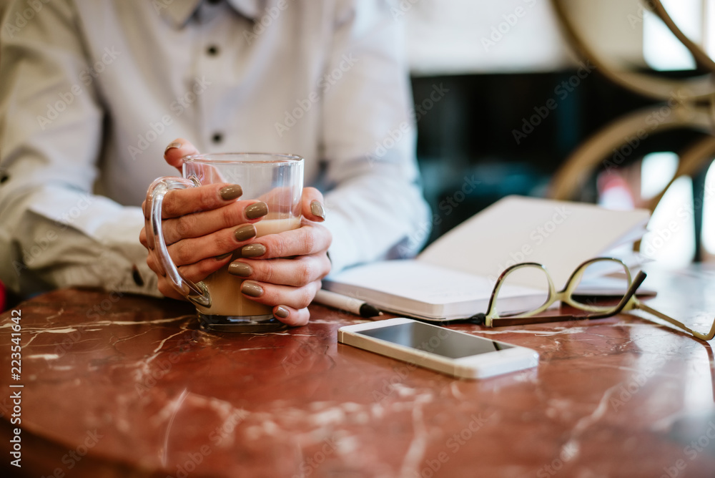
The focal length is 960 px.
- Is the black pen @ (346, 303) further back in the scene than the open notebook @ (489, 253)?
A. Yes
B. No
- B
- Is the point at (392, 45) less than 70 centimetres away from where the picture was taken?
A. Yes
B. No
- B
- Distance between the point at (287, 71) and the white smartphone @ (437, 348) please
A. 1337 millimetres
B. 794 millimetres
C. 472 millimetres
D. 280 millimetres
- C
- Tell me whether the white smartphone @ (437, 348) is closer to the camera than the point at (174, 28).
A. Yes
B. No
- A
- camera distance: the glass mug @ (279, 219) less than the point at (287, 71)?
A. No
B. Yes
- B
